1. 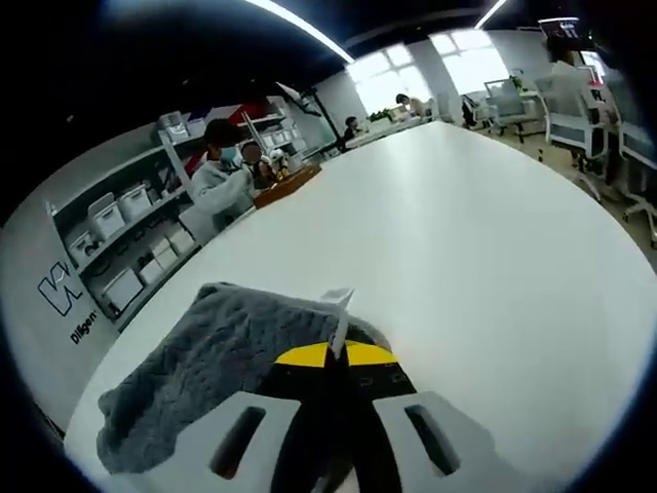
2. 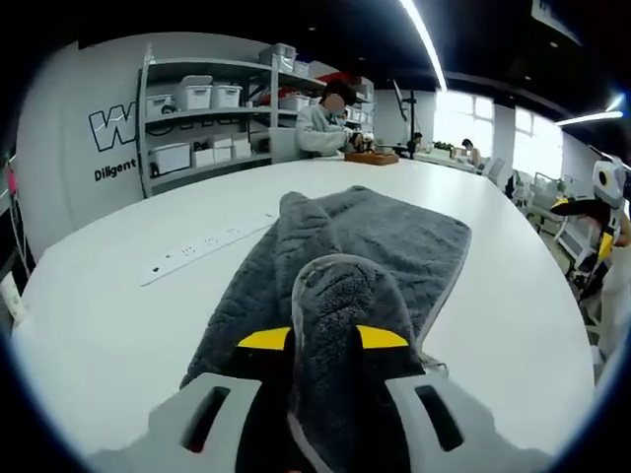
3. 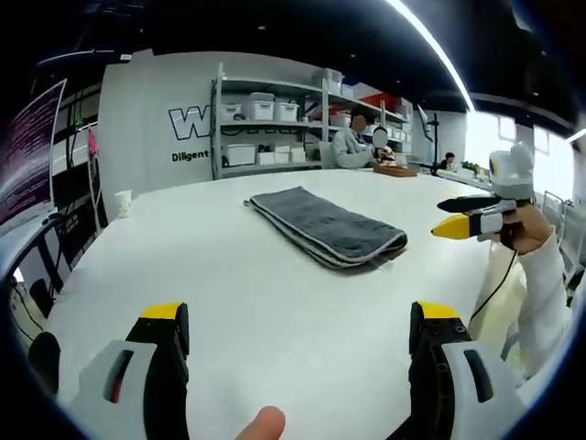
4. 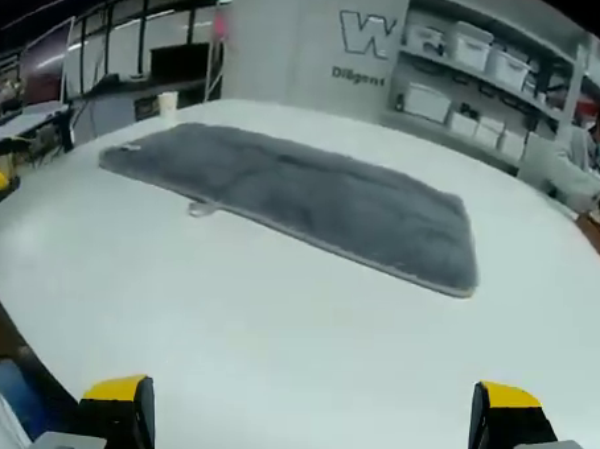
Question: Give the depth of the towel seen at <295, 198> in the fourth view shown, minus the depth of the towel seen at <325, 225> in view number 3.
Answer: 2.1 inches

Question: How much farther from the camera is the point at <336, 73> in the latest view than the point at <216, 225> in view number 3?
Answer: 80.3 inches

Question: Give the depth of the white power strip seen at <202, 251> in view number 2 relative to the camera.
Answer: About 10.7 inches

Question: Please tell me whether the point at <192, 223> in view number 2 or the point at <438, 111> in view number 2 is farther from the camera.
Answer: The point at <438, 111> in view number 2

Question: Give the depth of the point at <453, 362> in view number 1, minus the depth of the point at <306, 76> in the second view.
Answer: -88.9 inches

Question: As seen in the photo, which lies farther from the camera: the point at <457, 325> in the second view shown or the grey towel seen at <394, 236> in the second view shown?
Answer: The grey towel seen at <394, 236> in the second view shown

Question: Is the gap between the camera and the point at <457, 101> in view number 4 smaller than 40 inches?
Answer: No

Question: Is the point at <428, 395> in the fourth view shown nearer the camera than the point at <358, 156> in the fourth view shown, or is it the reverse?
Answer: The point at <428, 395> in the fourth view shown

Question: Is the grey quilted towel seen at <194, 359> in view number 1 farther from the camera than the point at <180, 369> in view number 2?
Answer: Yes

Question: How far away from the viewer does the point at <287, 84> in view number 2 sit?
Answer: About 98.3 inches

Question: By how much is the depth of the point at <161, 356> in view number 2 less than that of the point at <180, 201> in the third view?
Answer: 20.7 inches

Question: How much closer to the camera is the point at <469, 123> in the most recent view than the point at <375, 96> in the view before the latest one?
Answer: 72.9 inches

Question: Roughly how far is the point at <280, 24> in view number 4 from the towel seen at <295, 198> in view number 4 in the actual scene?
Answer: About 105.9 inches

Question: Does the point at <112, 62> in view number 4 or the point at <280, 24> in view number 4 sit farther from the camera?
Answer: The point at <112, 62> in view number 4

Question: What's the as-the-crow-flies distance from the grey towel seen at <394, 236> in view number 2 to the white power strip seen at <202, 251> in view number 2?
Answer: About 11.3 inches

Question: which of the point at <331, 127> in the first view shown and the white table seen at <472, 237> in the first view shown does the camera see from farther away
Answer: The point at <331, 127> in the first view shown

